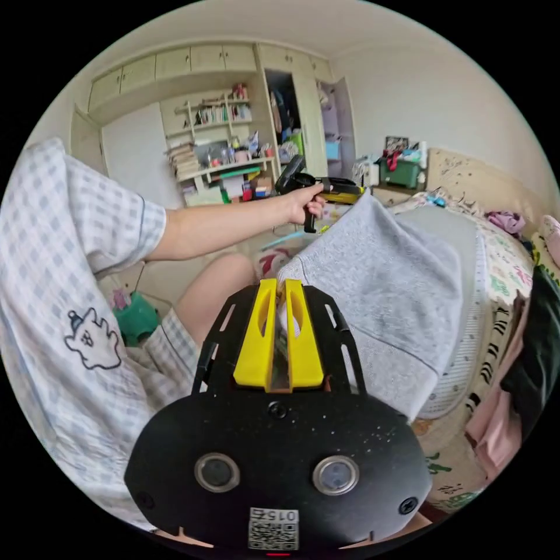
I'd like the distance from the camera to point 371,150. A rough figure will do. 6 ft.
I'd like the distance from the camera to point 147,182. A rough figure will do. 5 ft.
I'd like the distance from the camera to point 181,170. A rough figure will do. 5 ft.
I'd like the distance from the camera to point 398,198. A rough figure will do. 5 ft.
